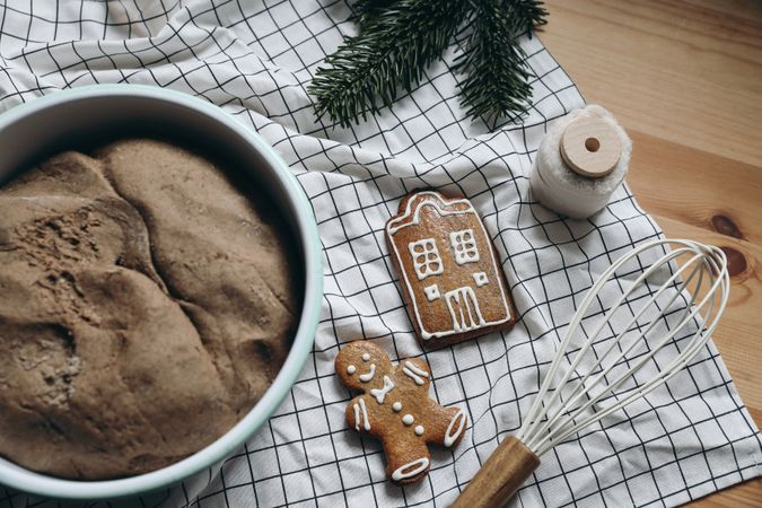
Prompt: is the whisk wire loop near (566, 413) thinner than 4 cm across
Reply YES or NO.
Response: NO

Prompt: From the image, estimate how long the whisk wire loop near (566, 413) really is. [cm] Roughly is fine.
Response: about 15 cm

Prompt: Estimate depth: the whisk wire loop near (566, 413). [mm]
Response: about 622 mm

